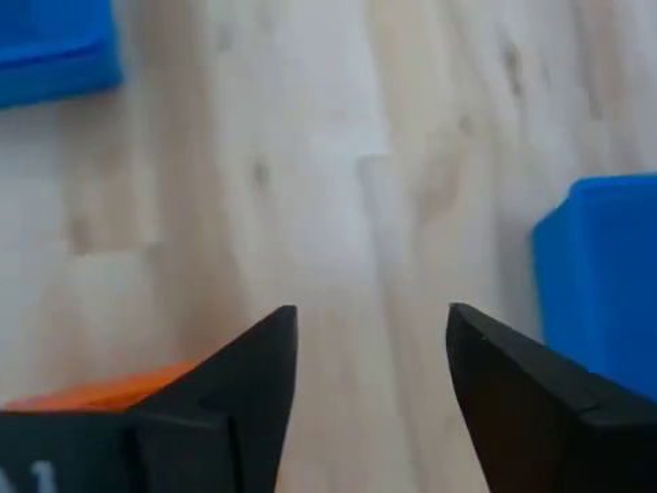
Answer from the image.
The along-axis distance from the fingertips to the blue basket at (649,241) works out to 14.5 centimetres.
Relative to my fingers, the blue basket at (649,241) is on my right.
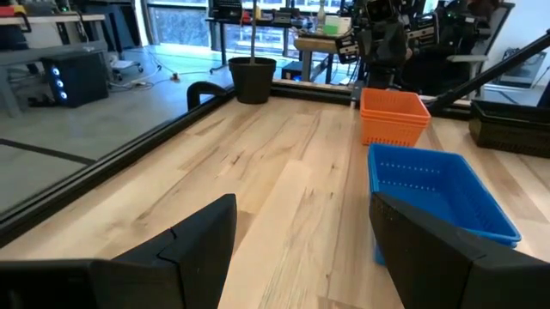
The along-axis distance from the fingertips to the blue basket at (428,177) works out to 23.7 centimetres.
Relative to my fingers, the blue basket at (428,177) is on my right.
